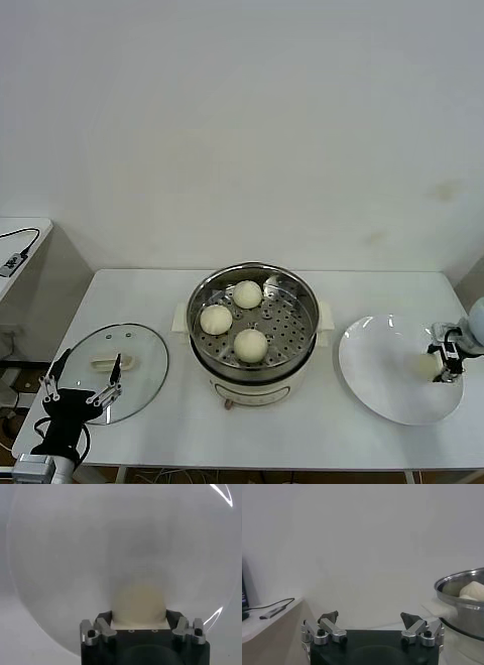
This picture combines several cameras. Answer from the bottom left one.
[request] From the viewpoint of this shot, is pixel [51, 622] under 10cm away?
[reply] no
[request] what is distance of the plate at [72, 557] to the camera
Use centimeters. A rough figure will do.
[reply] From the lens, the plate at [72, 557] is about 22cm away.
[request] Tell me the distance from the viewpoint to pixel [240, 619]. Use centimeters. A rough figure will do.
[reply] Pixel [240, 619] has a depth from the camera of 28cm.
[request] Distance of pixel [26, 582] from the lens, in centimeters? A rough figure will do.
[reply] The range from the camera to pixel [26, 582] is 21cm.
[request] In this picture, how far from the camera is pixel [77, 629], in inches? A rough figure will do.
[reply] Seen from the camera, pixel [77, 629] lies at a depth of 9in.
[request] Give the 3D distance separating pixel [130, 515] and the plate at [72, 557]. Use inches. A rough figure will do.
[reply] The distance from pixel [130, 515] to the plate at [72, 557] is 4in.
